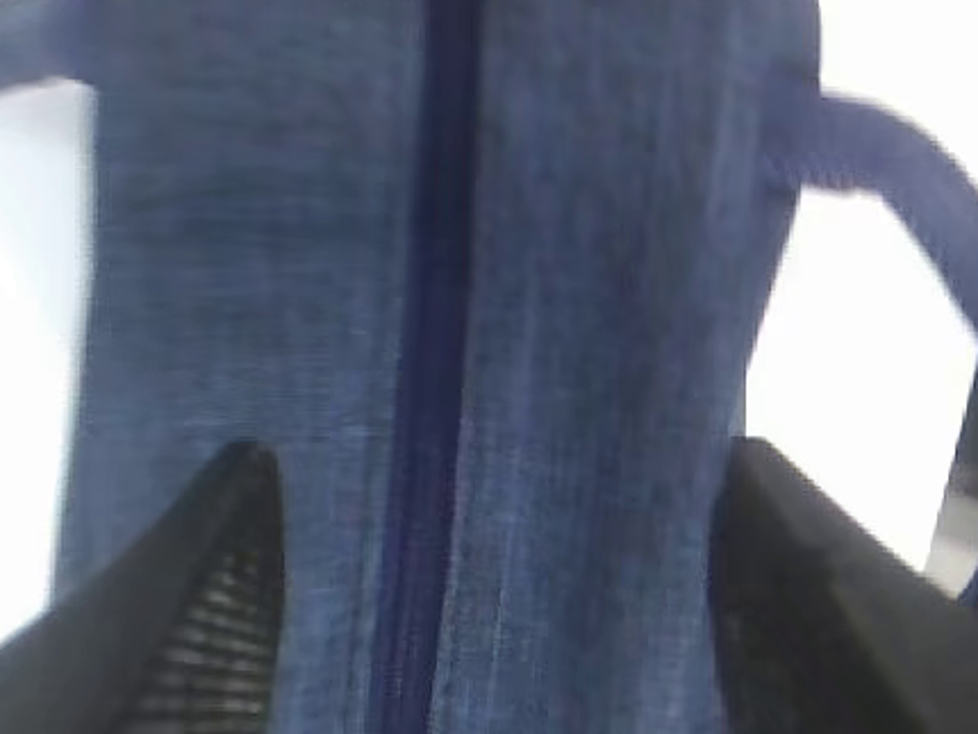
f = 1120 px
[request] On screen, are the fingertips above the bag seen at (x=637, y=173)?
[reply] no
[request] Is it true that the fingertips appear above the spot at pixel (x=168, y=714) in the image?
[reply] yes
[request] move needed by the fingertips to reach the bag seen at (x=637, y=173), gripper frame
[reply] 21 millimetres to the right, 23 millimetres up, 62 millimetres forward
